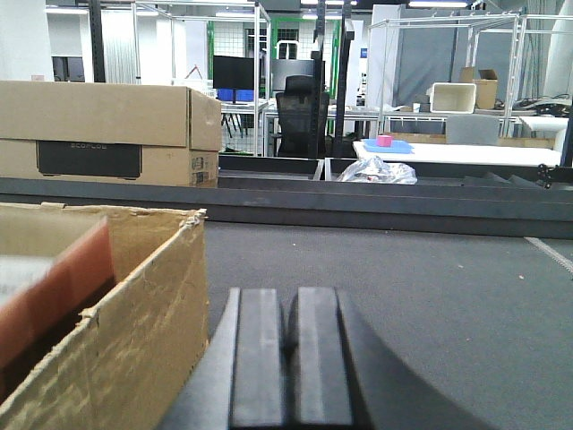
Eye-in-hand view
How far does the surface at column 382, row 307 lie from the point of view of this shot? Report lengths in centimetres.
63.8 centimetres.

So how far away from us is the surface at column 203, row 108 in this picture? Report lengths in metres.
1.056 metres.

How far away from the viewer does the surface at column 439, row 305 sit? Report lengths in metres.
0.646 metres.

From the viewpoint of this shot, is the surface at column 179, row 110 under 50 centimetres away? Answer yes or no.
No.

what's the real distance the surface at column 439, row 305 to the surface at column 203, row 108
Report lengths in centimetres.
69.3 centimetres.

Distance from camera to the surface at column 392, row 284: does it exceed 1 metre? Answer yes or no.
No.

